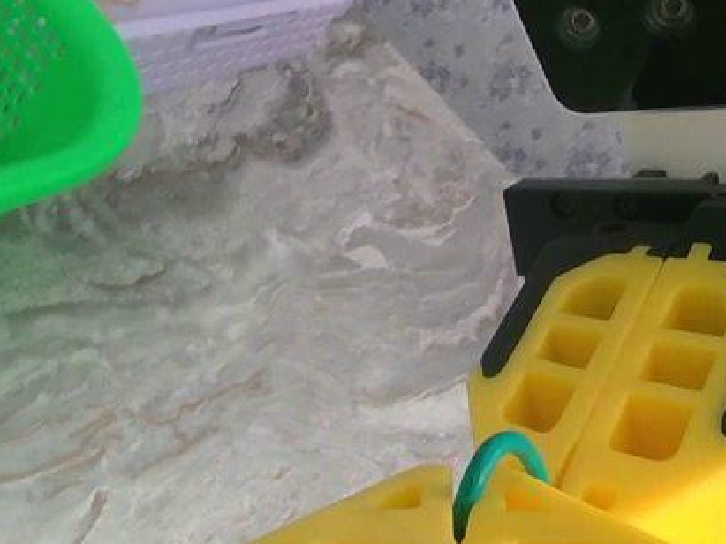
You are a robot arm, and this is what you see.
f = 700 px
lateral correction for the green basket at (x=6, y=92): left by 213 mm
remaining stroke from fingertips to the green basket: 252 mm
